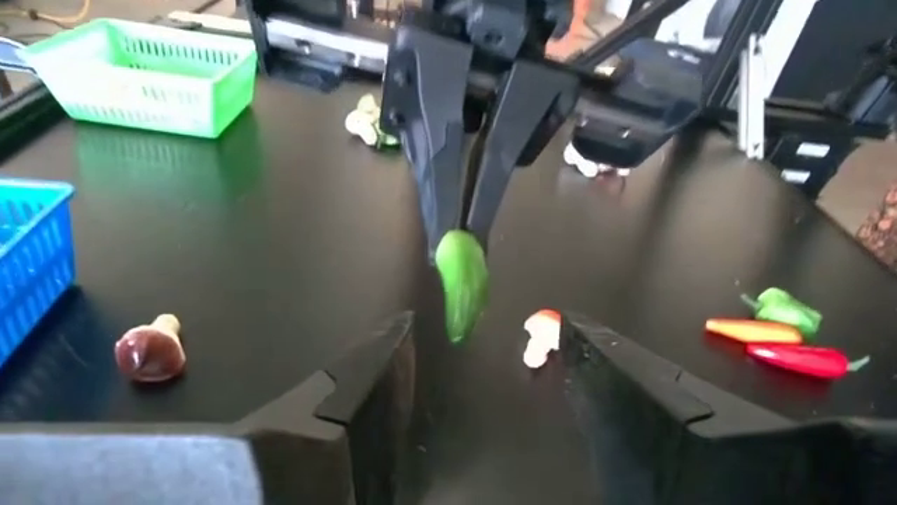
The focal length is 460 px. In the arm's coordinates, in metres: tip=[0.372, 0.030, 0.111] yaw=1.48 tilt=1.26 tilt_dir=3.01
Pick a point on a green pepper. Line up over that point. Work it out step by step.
Green pepper: at (463, 267)
Spot straight below the gripper: below the picture
Error right in the picture ≈ -0.006 m
Error up in the picture ≈ 0.035 m
Picture right, in the arm's axes = (cos(yaw), sin(yaw)) = (cos(1.48), sin(1.48)) = (0.091, 0.996)
Picture up, in the arm's axes = (-sin(yaw), cos(yaw)) = (-0.996, 0.091)
Move = error right · picture right + error up · picture up = -0.006 · (0.091, 0.996) + 0.035 · (-0.996, 0.091) = (-0.035, -0.003) m
Target = tip + move = (0.372, 0.030) + (-0.035, -0.003) = (0.337, 0.027) m
Distance to move = √((-0.035)² + (-0.003)²) = 0.035 m
Lined up before moving (within 0.02 m)? 0.035 ≥ 0.02, so no
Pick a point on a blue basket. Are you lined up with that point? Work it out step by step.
Blue basket: at (35, 223)
Spot straight below the gripper: below the picture
Error right in the picture ≈ -0.200 m
Error up in the picture ≈ 0.100 m
Picture right, in the arm's axes = (cos(yaw), sin(yaw)) = (cos(1.48), sin(1.48)) = (0.091, 0.996)
Picture up, in the arm's axes = (-sin(yaw), cos(yaw)) = (-0.996, 0.091)
Move = error right · picture right + error up · picture up = -0.200 · (0.091, 0.996) + 0.100 · (-0.996, 0.091) = (-0.118, -0.190) m
Target = tip + move = (0.372, 0.030) + (-0.118, -0.190) = (0.254, -0.160) m
Distance to move = √((-0.118)² + (-0.190)²) = 0.224 m
Lined up (within 0.02 m)? 0.224 ≥ 0.02, so no
